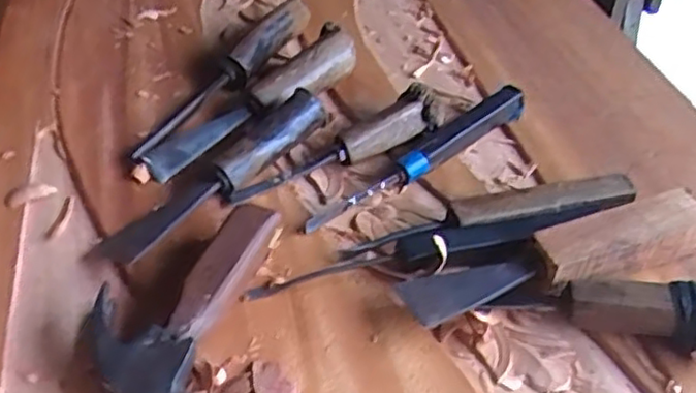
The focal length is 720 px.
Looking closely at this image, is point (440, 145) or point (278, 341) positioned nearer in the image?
point (278, 341)

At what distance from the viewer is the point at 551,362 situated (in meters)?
0.411

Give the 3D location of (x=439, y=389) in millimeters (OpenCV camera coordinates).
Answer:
(51, 106, 391)

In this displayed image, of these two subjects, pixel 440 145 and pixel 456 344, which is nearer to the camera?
pixel 456 344

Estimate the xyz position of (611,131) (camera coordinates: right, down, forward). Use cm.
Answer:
(22.3, -5.4, 59.3)

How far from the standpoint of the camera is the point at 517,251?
1.486 feet

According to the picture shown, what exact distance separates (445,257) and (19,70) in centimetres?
38.3

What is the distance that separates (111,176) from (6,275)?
0.103 metres

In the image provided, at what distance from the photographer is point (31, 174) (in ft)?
1.657

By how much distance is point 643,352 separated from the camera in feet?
1.363

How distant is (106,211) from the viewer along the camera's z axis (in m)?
0.488

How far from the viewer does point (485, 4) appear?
0.727m

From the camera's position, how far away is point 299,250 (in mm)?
465

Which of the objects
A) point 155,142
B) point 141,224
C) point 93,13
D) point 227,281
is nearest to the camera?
point 227,281

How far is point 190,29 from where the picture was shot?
2.160ft

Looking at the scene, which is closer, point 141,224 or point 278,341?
point 278,341

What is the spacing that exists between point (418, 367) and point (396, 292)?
0.172ft

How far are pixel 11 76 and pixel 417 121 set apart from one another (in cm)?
32.5

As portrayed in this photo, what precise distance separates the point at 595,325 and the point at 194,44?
422 millimetres

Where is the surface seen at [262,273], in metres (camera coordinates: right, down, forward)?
(-0.053, 0.048, 0.449)

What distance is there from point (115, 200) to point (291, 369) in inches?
7.39

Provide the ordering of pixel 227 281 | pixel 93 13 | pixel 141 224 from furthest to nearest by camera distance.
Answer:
pixel 93 13, pixel 141 224, pixel 227 281

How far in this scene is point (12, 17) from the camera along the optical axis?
64.8cm
